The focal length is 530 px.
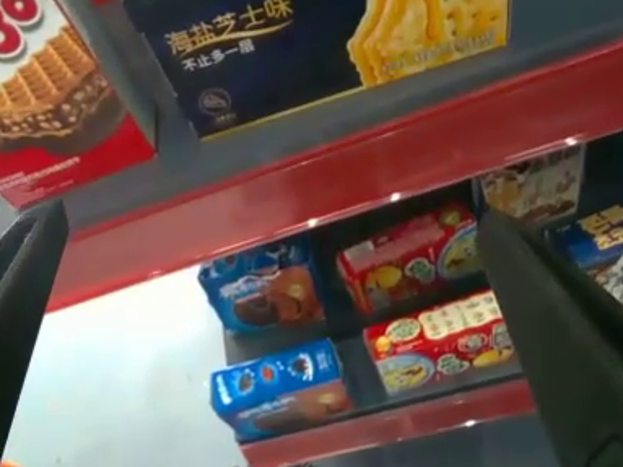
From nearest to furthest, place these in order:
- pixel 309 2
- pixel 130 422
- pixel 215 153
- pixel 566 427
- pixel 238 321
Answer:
pixel 566 427 → pixel 309 2 → pixel 215 153 → pixel 238 321 → pixel 130 422

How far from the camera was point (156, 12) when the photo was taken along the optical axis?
0.224 metres

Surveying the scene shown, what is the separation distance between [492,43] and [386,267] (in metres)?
0.361

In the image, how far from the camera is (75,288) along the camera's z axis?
28.9 cm

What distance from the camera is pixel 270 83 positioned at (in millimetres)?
262

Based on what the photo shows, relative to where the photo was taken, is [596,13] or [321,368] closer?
[596,13]

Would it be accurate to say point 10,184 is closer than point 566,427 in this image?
No

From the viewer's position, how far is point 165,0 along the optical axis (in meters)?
0.221

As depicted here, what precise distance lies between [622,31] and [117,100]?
0.233 metres

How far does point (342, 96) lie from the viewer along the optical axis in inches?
10.88

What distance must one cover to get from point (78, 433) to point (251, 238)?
1262mm

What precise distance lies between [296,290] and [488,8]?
0.432 meters

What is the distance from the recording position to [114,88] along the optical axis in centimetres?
25.2

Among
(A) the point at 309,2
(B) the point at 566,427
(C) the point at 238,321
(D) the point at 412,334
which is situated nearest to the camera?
(B) the point at 566,427

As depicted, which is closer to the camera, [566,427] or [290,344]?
[566,427]

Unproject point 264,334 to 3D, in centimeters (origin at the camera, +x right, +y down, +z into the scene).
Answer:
(-6.0, 12.7, 67.1)

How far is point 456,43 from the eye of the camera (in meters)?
0.264

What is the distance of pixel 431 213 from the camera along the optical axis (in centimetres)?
61.6

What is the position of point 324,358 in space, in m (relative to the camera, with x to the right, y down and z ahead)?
(0.013, 0.133, 0.571)

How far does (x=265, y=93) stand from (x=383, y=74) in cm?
5.7

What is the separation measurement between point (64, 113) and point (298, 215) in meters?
0.129

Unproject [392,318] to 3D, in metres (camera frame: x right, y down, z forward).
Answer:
(0.095, 0.102, 0.661)

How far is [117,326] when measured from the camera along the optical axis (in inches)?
56.72
